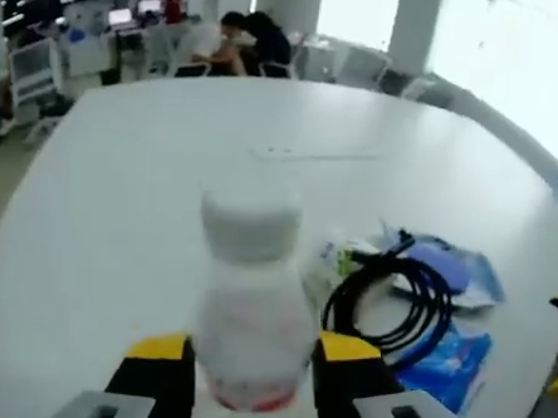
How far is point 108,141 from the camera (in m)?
0.437

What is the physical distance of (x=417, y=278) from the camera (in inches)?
8.11

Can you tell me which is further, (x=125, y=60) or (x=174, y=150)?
(x=125, y=60)

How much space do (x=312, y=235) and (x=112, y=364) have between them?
265mm

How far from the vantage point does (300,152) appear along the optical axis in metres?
0.496

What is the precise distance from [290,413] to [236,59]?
2477 millimetres

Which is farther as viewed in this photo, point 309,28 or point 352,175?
point 309,28

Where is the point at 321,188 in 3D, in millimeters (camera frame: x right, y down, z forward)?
(66, -32, 415)

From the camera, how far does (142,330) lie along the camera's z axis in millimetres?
197

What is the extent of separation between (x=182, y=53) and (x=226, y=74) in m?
0.430

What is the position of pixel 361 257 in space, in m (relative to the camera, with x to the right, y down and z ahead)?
(0.069, 0.040, 0.213)

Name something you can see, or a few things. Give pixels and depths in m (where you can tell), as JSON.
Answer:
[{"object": "coiled black cable", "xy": [391, 298]}, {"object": "blue packet", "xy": [455, 369], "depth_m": 0.181}, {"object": "blue wipes pack", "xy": [460, 267], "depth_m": 0.314}, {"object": "pale plastic bottle", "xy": [245, 304]}]

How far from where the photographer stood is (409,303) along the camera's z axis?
0.272 metres

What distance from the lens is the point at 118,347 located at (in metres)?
0.179

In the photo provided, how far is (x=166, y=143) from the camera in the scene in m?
0.453

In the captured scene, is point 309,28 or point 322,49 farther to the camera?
point 309,28

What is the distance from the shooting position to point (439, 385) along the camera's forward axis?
0.168 meters

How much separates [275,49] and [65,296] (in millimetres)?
2554
